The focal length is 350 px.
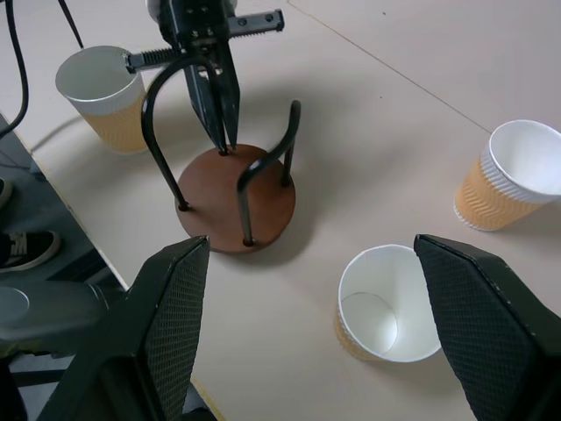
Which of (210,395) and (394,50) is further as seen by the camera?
(394,50)

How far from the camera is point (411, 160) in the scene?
36.7 cm

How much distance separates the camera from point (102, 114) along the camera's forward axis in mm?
310

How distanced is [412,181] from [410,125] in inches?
3.02

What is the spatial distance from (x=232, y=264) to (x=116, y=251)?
11.0cm

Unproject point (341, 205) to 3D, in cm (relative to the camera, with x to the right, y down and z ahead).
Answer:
(6.4, -0.5, 34.0)

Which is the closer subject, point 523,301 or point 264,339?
point 523,301

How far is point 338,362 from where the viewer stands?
0.274m

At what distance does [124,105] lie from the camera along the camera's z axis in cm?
31.7

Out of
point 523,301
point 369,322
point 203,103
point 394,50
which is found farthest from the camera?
point 394,50

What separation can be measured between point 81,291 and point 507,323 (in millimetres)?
542

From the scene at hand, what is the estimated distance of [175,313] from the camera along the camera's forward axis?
73mm

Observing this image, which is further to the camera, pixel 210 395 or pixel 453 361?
pixel 210 395

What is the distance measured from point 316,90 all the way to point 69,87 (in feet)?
0.859

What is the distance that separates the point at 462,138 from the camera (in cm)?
38.3

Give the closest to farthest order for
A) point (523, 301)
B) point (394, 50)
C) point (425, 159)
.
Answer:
point (523, 301)
point (425, 159)
point (394, 50)

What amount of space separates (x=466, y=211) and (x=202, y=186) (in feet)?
0.811

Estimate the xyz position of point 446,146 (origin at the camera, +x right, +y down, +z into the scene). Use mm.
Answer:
(187, -70, 377)

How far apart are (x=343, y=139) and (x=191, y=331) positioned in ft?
1.080

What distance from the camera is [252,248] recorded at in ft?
0.941

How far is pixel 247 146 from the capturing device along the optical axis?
0.329 metres

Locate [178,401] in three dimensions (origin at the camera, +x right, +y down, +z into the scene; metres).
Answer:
(-0.021, 0.040, 0.073)

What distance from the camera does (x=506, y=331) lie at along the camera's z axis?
0.210 feet
